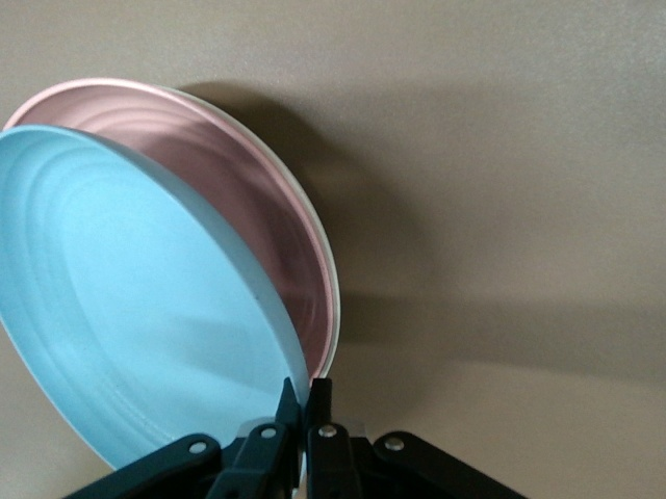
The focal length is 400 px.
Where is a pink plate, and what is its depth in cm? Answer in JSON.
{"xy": [250, 198], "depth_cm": 19.4}
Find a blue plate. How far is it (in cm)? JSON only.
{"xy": [135, 301], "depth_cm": 18.8}
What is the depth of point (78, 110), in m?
0.180
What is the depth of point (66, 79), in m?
0.228
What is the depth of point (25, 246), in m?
0.187
